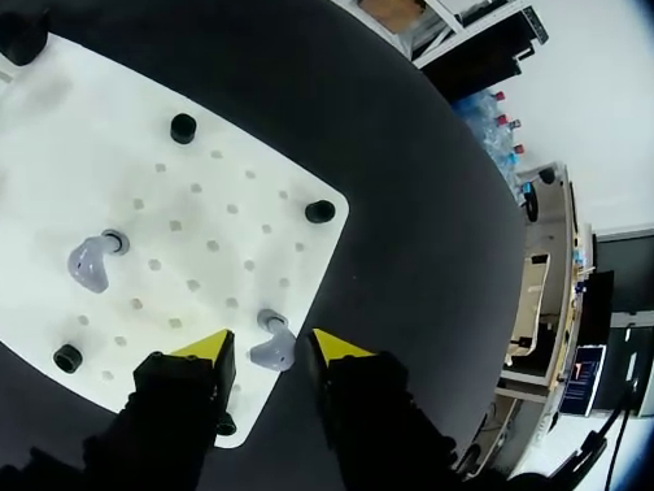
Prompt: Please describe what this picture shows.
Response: A gripper with yellow-tipped fingers is positioned over a white board with small holes and black posts, on which pale lavender-grey objects resembling earbuds rest, with a dark surface beneath and a cluttered room in the background.

Prompt: What's the distance to the lavender earbud near (274,350) from the camera position? No need to be exact.
Response: Roughly 10 centimetres from the viewpoint.

Prompt: Along the optical axis, what's the offset from the surface at (234,431) to the surface at (441,50)? No need to be exact.
Response: Just about 96 centimetres.

Prompt: Is the camera more than 5 centimetres away from the surface at (229,198)?
Response: Yes.

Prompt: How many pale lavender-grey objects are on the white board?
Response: There are two pale lavender-grey objects on the white board.

